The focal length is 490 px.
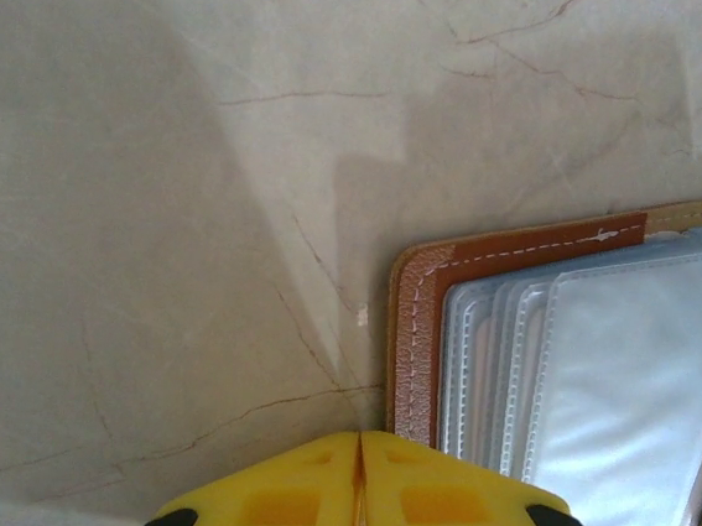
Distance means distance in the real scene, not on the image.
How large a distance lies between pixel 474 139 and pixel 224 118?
4.0cm

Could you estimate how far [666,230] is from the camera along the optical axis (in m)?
0.100

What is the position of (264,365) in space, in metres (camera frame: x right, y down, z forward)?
(-0.014, 0.017, 0.080)

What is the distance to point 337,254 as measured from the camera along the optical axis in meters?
0.078

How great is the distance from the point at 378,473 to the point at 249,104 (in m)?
0.056

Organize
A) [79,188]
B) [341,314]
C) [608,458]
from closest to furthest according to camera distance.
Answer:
[79,188]
[341,314]
[608,458]

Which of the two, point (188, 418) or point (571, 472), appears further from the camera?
point (571, 472)

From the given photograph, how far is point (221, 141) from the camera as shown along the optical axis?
0.216 ft

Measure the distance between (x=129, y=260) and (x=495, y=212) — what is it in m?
0.061

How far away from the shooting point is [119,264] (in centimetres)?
6.6

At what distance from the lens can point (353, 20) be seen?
67mm

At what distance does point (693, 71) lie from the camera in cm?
9.4

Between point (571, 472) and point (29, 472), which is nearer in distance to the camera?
point (29, 472)

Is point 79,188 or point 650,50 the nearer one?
point 79,188

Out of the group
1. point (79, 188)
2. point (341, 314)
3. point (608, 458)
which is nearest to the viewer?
point (79, 188)

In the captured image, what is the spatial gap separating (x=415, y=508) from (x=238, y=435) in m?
0.032

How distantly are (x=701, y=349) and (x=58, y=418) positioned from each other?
122 millimetres

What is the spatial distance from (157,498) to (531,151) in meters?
0.087

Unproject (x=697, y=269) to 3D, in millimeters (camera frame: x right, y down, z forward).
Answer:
(69, 1, 95)

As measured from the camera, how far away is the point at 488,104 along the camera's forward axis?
7.9cm

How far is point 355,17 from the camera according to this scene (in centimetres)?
6.7

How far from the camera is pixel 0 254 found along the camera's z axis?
60 millimetres

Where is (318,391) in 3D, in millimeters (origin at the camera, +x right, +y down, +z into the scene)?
(-6, 23, 85)
